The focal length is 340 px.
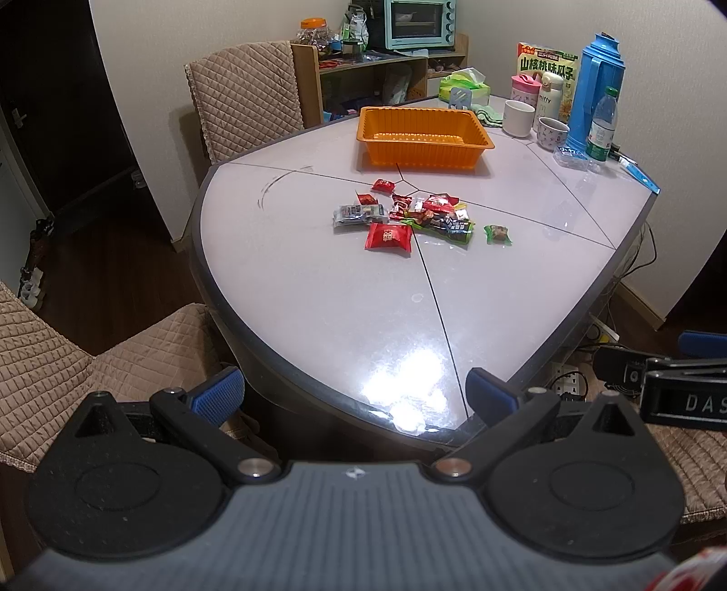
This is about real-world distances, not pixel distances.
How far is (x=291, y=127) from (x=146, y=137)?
2.224ft

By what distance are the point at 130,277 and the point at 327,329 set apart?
1638 millimetres

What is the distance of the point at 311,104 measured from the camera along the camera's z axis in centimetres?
125.2

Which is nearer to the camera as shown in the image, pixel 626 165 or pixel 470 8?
pixel 626 165

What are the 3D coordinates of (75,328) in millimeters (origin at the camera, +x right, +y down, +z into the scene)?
(-1491, 222, 1350)

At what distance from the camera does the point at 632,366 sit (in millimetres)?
126

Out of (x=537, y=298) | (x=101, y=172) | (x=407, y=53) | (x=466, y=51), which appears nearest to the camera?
(x=537, y=298)

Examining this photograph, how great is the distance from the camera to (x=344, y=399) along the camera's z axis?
0.358m

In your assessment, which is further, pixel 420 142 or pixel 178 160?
pixel 178 160

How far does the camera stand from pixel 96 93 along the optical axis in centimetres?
146.9

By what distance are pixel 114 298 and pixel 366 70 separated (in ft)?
5.972

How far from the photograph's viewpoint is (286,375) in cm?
38.0

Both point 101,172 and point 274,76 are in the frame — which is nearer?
point 274,76

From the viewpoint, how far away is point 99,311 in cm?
141.5

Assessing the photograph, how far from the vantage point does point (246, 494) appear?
51mm

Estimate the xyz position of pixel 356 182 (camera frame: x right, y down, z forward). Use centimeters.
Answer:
(0.2, -20.2, 63.3)

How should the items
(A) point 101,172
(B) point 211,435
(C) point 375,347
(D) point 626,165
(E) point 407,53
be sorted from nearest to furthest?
(B) point 211,435 → (C) point 375,347 → (D) point 626,165 → (E) point 407,53 → (A) point 101,172

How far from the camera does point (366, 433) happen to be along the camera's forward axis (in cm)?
34.3

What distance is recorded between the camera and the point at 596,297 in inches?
16.75

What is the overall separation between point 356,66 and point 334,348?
48.69 inches

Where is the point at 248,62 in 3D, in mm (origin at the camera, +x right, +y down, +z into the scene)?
(-419, -884, 1078)

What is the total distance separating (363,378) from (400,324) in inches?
3.33

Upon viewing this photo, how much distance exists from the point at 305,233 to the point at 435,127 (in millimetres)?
465
